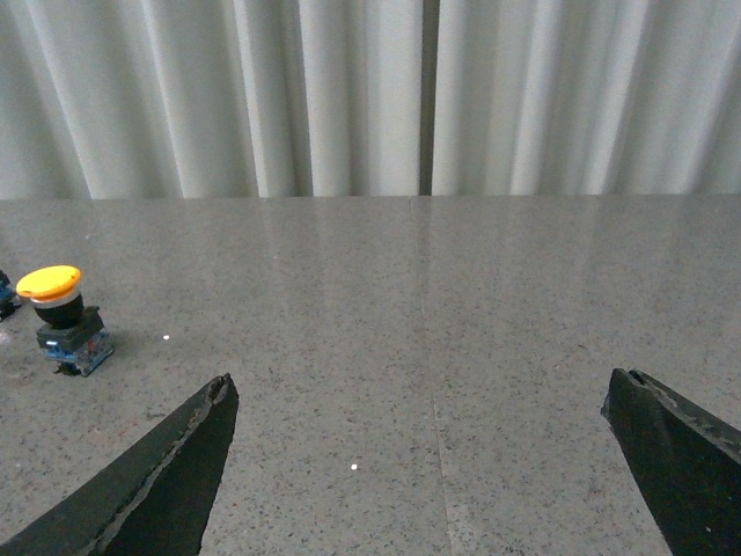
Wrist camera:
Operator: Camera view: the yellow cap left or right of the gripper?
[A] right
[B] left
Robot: B
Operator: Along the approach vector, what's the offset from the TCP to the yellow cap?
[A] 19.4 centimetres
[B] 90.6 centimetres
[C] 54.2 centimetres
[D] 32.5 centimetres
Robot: A
